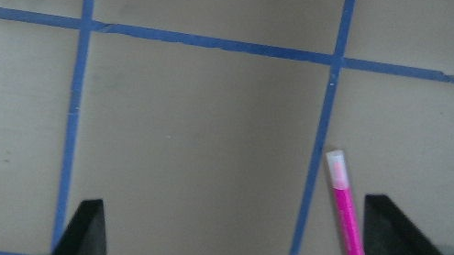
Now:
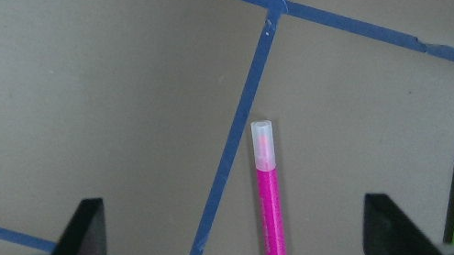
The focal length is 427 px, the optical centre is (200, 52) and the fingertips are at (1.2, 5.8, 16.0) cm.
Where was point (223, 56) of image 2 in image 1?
[299, 105]
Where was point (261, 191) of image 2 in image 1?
[339, 205]
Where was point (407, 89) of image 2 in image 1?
[439, 111]
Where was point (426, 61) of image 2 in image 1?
[451, 88]
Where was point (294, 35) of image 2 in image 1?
[352, 82]
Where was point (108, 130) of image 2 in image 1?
[216, 175]
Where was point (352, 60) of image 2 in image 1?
[397, 96]
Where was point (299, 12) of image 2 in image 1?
[354, 65]
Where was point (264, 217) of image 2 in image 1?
[344, 226]
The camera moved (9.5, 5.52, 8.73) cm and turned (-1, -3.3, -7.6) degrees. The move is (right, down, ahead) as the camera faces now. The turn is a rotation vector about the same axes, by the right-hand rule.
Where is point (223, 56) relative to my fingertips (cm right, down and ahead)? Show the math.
In image 1: (299, 105)
Lens distortion: small
With the camera's turn undone = (299, 105) rotated by (1, 3.3, 7.6) degrees = (317, 113)
Parallax in x = 317 − 223 = 94 px
Pixels from centre = 317 − 200 = 117 px
Depth = (focal length × move right − pixels from centre × move ahead) / parallax = (427 × 9.5 − 117 × 8.73) / 94 = (4056.5 − 1021.41) / 94 = 3035.09 / 94 = 32.3 cm
Right of the camera = (x − centre x) × depth / focal length = (223 − 200) × 32.3 / 427 = 1.7 cm
Down from the camera = (y − centre y) × depth / focal length = (56 − 52) × 32.3 / 427 = 0.3 cm
From the fingertips = (right, down, depth) − fingertips = (1.7, 0.3, 32.3) − (1.2, 5.8, 16.0) = (0.5, -5.5, 16.3) cm
Would the fingertips close on that exact spot? no
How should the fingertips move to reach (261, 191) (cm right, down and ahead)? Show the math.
In image 1: (339, 205)
Lens distortion: small
With the camera's turn undone = (339, 205) rotated by (1, 3.3, 7.6) degrees = (344, 218)
Parallax in x = 344 − 261 = 83 px
Pixels from centre = 344 − 200 = 144 px
Depth = (focal length × move right − pixels from centre × move ahead) / parallax = (427 × 9.5 − 144 × 8.73) / 83 = (4056.5 − 1257.12) / 83 = 2799.38 / 83 = 33.7 cm
Right of the camera = (x − centre x) × depth / focal length = (261 − 200) × 33.7 / 427 = 4.8 cm
Down from the camera = (y − centre y) × depth / focal length = (191 − 52) × 33.7 / 427 = 11.0 cm
From the fingertips = (right, down, depth) − fingertips = (4.8, 11.0, 33.7) − (1.2, 5.8, 16.0) = (3.6, 5.2, 17.7) cm
Would the fingertips close on that exact spot? no
